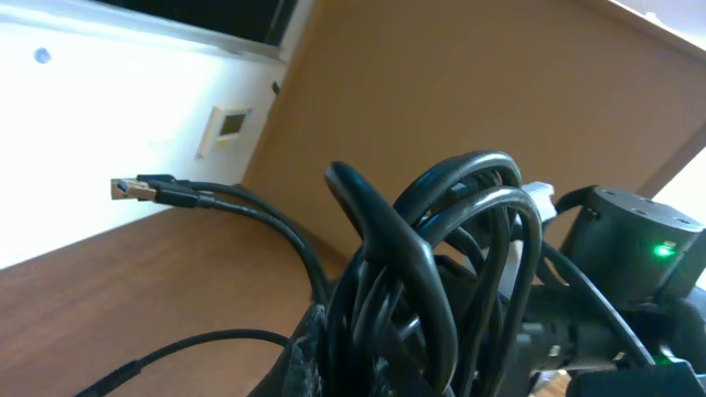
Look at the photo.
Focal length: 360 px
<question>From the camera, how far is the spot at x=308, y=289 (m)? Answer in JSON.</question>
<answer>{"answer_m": 0.817}</answer>
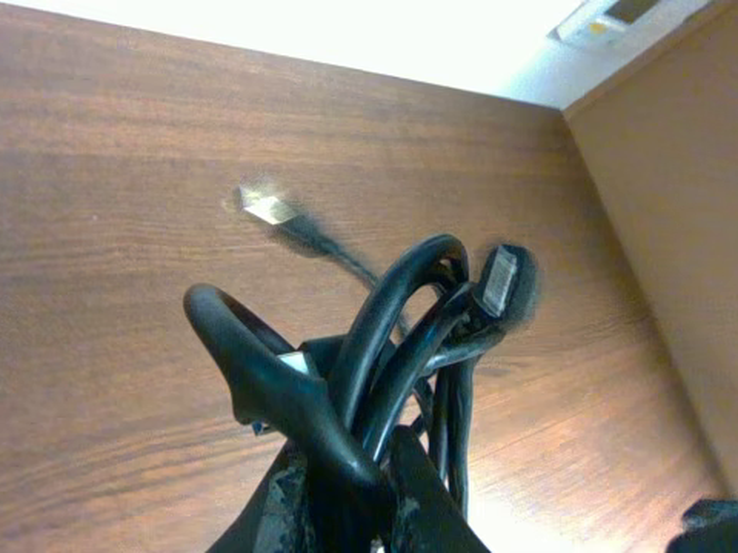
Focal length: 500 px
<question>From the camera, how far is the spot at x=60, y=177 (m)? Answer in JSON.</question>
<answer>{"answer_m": 0.392}</answer>
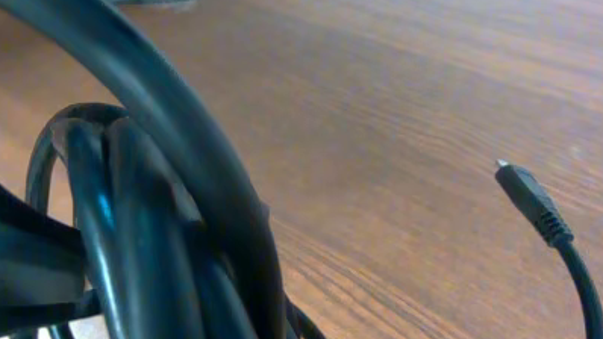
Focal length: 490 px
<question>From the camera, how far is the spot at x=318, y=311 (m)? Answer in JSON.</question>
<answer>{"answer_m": 0.410}</answer>
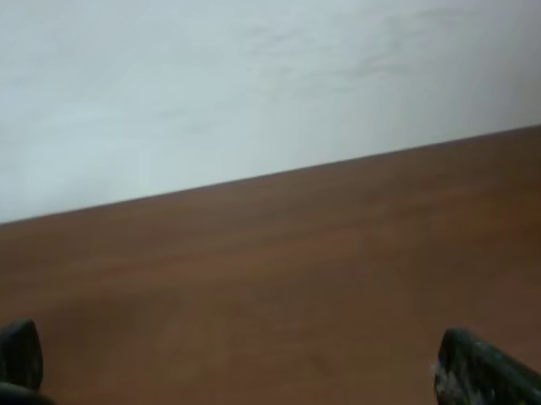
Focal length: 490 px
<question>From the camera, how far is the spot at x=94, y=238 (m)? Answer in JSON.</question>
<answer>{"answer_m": 0.600}</answer>
